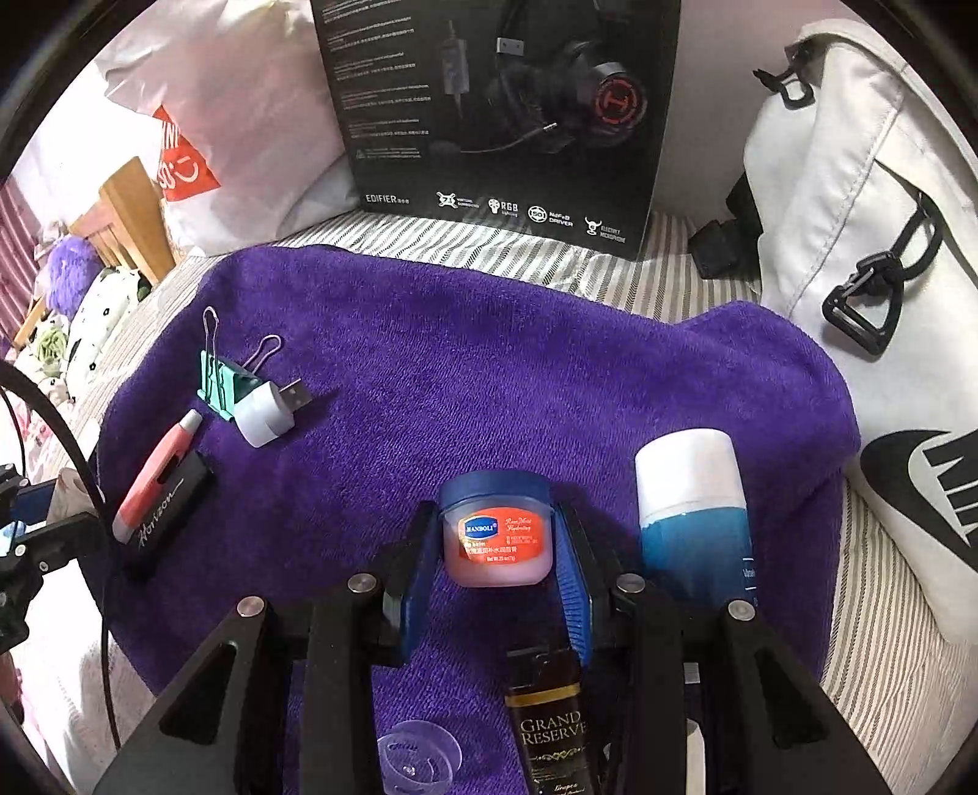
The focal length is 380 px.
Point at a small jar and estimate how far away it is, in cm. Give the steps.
Location: (497, 514)
Edges: (443, 528), (551, 528)
Span in the image = 551 − 443 = 108 px
Physical span ≈ 3.3 cm
Distance = focal length × physical span / span in the image = 380 × 3.3 / 108 = 11.6 cm
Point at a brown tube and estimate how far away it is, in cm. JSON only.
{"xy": [544, 694], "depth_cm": 8.8}
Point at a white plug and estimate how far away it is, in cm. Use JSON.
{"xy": [263, 415], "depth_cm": 13.4}
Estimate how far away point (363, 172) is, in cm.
21.8
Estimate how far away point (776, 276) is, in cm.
13.1
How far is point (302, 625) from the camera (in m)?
0.067
